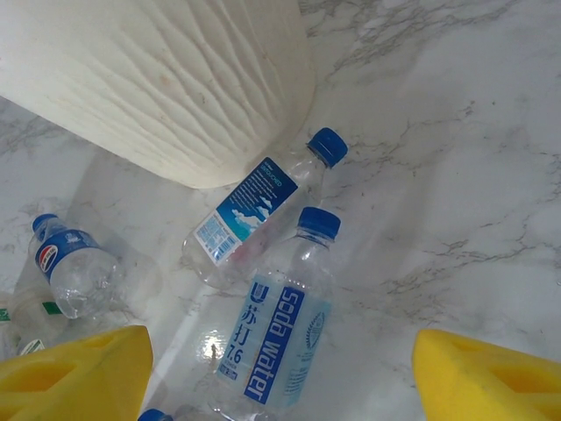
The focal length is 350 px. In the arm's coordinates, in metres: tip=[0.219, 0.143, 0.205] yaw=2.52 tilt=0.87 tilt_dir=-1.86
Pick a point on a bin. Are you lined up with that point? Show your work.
Bin: at (176, 79)
Where the gripper would land if it went straight down: (374, 348)
Error right in the image ≈ -0.086 m
Error up in the image ≈ 0.153 m
Image right, in the arm's axes = (cos(yaw), sin(yaw)) = (cos(2.52), sin(2.52)) = (-0.813, 0.582)
Image up, in the arm's axes = (-sin(yaw), cos(yaw)) = (-0.582, -0.813)
Move = error right × image right + error up × image up = -0.086 × (-0.813, 0.582) + 0.153 × (-0.582, -0.813) = (-0.019, -0.174) m
Target = tip + move = (0.219, 0.143) + (-0.019, -0.174) = (0.200, -0.031) m
Length of the move = √((-0.019)² + (-0.174)²) = 0.175 m
Lined up (within 0.02 m)? 0.175 ≥ 0.02, so no
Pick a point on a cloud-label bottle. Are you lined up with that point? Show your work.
Cloud-label bottle: at (255, 206)
Where the gripper would land if it went straight down: (374, 348)
Error right in the image ≈ -0.075 m
Error up in the image ≈ 0.103 m
Image right, in the arm's axes = (cos(yaw), sin(yaw)) = (cos(2.52), sin(2.52)) = (-0.813, 0.582)
Image up, in the arm's axes = (-sin(yaw), cos(yaw)) = (-0.582, -0.813)
Move = error right × image right + error up × image up = -0.075 × (-0.813, 0.582) + 0.103 × (-0.582, -0.813) = (0.001, -0.127) m
Target = tip + move = (0.219, 0.143) + (0.001, -0.127) = (0.220, 0.016) m
Length of the move = √(0.001² + (-0.127)²) = 0.127 m
Lined up (within 0.02 m)? 0.127 ≥ 0.02, so no
